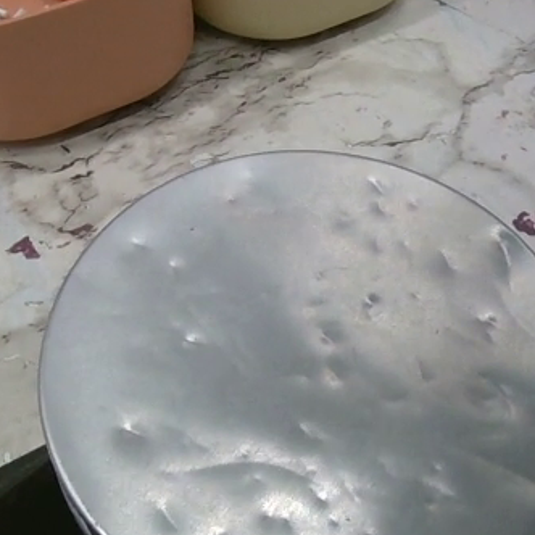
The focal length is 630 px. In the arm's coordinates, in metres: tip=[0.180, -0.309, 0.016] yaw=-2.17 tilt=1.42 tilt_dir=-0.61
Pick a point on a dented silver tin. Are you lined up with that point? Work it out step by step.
Dented silver tin: at (316, 393)
Going straight down, the gripper lands at: (295, 440)
Error right in the picture ≈ 0.002 m
Error up in the picture ≈ -0.019 m (as if seen from straight overhead; perspective puts the point's pixel above the landing spot)
Picture right, in the arm's axes = (cos(yaw), sin(yaw)) = (cos(-2.17), sin(-2.17)) = (-0.564, -0.826)
Picture up, in the arm's axes = (-sin(yaw), cos(yaw)) = (0.826, -0.564)
Move = error right * picture right + error up * picture up = 0.002 * (-0.564, -0.826) + (-0.019) * (0.826, -0.564) = (-0.017, 0.009) m
Goal = tip + move = (0.180, -0.309) + (-0.017, 0.009) = (0.163, -0.300) m
Distance to move = sqrt((-0.017)^2 + 0.009^2) = 0.019 m
Lined up (within 0.02 m)? 0.019 < 0.02, so yes
